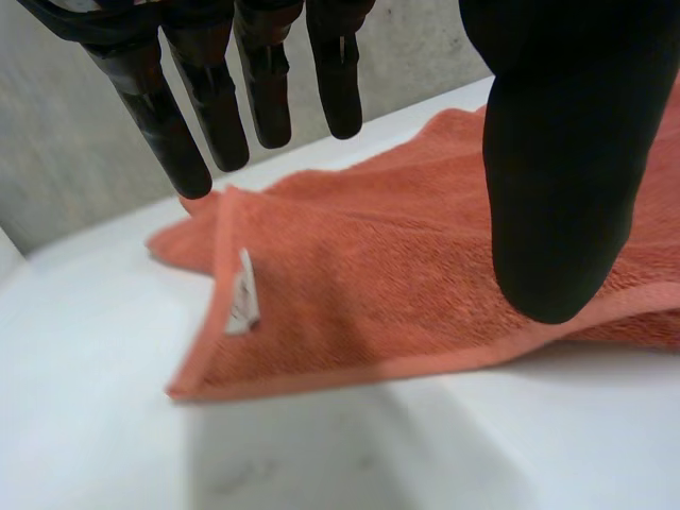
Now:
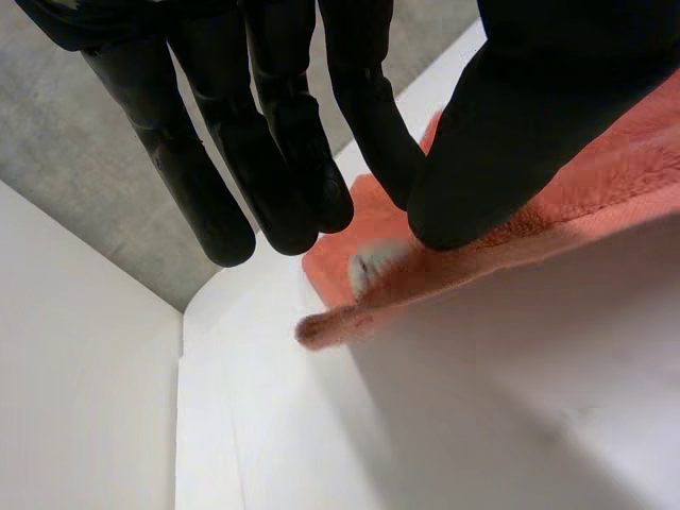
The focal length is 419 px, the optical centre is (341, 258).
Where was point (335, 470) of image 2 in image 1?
[19, 460]
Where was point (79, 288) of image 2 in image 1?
out of view
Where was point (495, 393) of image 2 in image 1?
[216, 422]
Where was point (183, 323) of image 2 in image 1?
[17, 268]
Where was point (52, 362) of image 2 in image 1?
out of view
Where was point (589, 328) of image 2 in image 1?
[332, 382]
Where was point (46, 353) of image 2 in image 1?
out of view
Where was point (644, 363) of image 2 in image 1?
[352, 430]
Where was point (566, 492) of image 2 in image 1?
out of view
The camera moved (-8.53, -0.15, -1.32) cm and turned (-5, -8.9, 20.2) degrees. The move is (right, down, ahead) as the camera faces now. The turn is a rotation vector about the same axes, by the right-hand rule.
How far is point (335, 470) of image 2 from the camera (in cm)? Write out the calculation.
Match in image 1: (19, 460)
Lens distortion: small
Corrected for the turn = (19, 460) rotated by (5, 8.9, -20.2) degrees = (191, 478)
Disparity in x = 191 - 335 = -144 px
Pixels from centre = 191 - 341 = -150 px
Depth = (focal length * move right - pixels from centre * move ahead) / disparity = (419 * (-8.53) - (-150) * (-1.32)) / (-144) = (-3574.07 - 198) / (-144) = -3772.07 / (-144) = 26.2 cm
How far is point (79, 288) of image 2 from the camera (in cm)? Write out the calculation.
Match in image 1: out of view, so can't triangulate
Depth: about 50.2 cm
